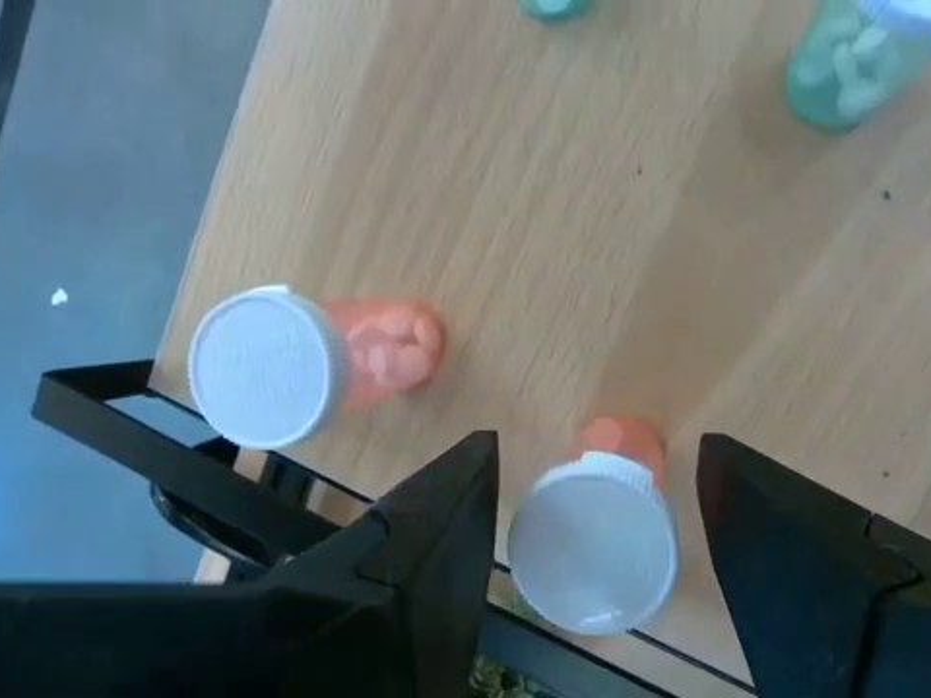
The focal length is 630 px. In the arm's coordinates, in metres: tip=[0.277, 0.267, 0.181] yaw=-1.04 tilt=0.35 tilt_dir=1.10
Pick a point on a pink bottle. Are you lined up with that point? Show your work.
Pink bottle: at (588, 534)
Where the gripper would land: (611, 464)
Gap right in the picture ≈ -0.001 m
Gap up in the picture ≈ -0.008 m
Picture right, in the arm's axes = (cos(yaw), sin(yaw)) = (cos(-1.04), sin(-1.04)) = (0.506, -0.862)
Picture up, in the arm's axes = (-sin(yaw), cos(yaw)) = (0.862, 0.506)
Move = gap right × picture right + gap up × picture up = -0.001 × (0.506, -0.862) + (-0.008) × (0.862, 0.506) = (-0.007, -0.003) m
Goal = tip + move = (0.277, 0.267) + (-0.007, -0.003) = (0.270, 0.264) m
Distance to move = √((-0.007)² + (-0.003)²) = 0.008 m
Lined up (within 0.02 m)? 0.008 < 0.02, so yes
